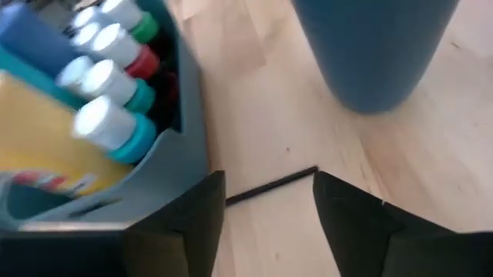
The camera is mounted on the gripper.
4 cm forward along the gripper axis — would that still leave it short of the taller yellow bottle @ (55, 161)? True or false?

false

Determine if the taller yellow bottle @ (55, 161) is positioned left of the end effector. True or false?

true

